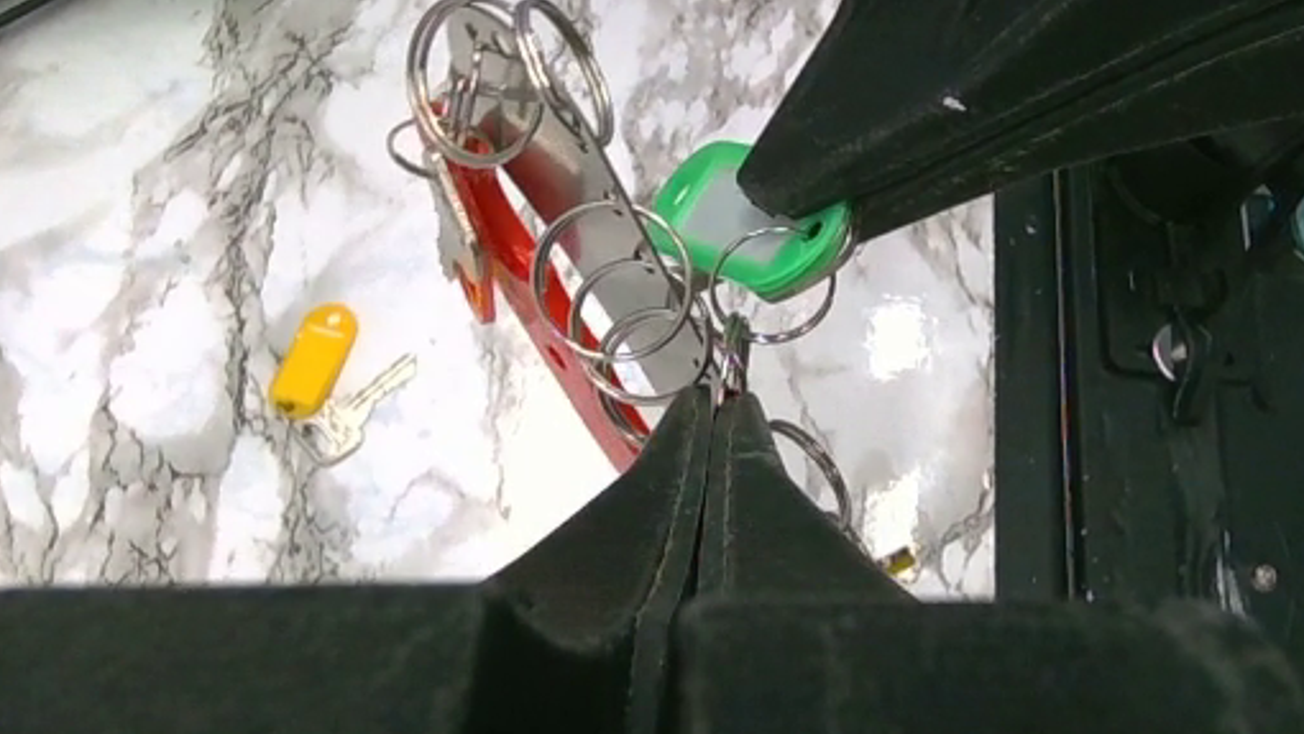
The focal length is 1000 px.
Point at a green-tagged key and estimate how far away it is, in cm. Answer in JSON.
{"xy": [706, 205], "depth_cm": 15.8}
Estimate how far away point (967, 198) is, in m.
0.132
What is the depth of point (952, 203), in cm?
13.3
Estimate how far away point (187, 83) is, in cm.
43.6
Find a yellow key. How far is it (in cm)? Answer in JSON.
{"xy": [326, 338], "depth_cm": 39.9}
